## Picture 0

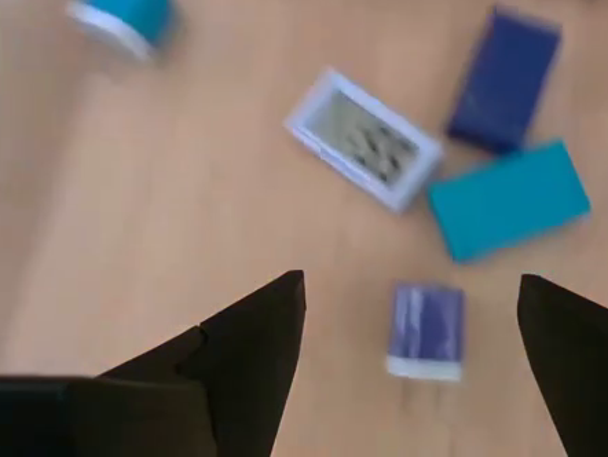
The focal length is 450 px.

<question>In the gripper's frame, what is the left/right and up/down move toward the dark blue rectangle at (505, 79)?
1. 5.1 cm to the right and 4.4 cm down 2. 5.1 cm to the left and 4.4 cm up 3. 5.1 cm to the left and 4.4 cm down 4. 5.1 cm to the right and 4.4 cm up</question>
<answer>4</answer>
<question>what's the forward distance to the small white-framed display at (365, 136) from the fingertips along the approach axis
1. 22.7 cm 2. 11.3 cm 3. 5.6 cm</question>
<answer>2</answer>
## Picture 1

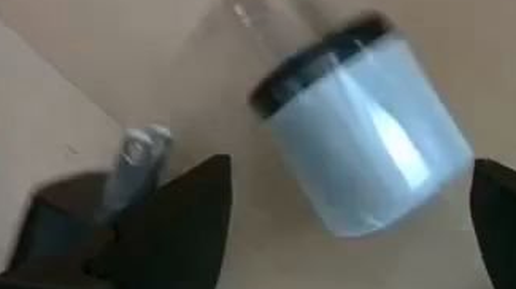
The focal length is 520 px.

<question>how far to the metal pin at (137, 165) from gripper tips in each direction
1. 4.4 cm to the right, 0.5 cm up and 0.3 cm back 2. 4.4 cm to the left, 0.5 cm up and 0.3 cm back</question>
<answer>2</answer>
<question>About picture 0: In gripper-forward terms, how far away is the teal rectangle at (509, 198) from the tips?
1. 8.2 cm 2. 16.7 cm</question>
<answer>1</answer>
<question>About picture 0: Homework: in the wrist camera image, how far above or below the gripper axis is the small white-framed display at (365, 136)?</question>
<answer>1.8 cm up</answer>
